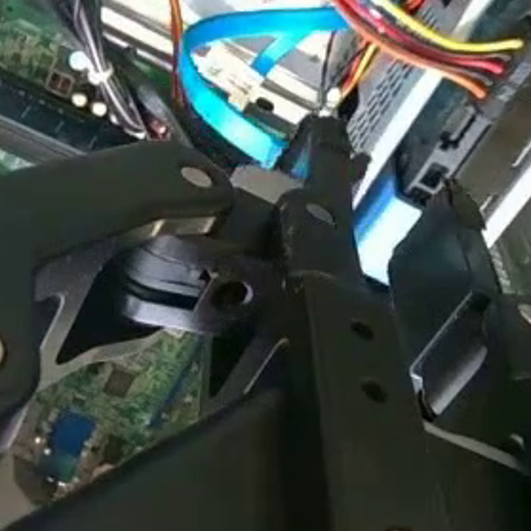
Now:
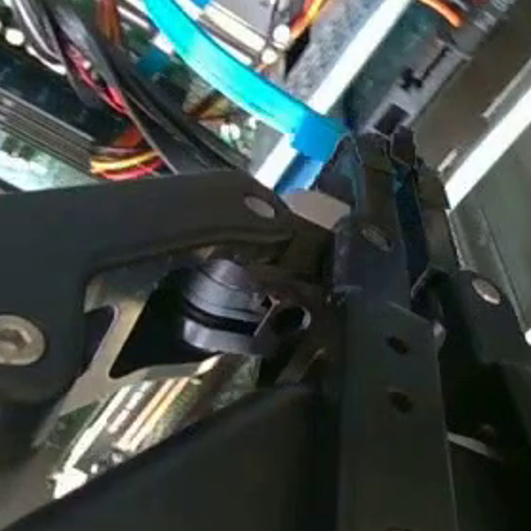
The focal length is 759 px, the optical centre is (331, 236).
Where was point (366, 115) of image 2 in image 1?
[413, 173]
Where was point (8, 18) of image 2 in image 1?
[93, 93]
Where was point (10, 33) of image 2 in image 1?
[95, 106]
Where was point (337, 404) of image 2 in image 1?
on the gripper
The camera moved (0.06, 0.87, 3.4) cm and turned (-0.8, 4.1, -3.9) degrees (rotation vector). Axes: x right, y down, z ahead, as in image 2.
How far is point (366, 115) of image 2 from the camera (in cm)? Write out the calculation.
Same point in image 1: (413, 173)
Lens distortion: small
Corrected for the turn = (413, 173) rotated by (0.8, -4.1, 3.9) degrees = (363, 167)
Parallax in y = 167 - 115 = 52 px
Pixels from centre = 167 - 236 = -69 px
Depth = (focal length * move down - pixels from centre * move ahead) / parallax = (759 * 0.87 - (-69) * 3.4) / 52 = (660.33 - (-234.6)) / 52 = 894.93 / 52 = 17.2 cm
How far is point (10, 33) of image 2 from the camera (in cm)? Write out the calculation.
Same point in image 1: (95, 106)
Lens distortion: small
Corrected for the turn = (95, 106) rotated by (0.8, -4.1, 3.9) degrees = (43, 74)
Parallax in y = 74 - 33 = 41 px
Pixels from centre = 74 - 236 = -162 px
Depth = (focal length * move down - pixels from centre * move ahead) / parallax = (759 * 0.87 - (-162) * 3.4) / 41 = (660.33 - (-550.8)) / 41 = 1211.13 / 41 = 29.5 cm
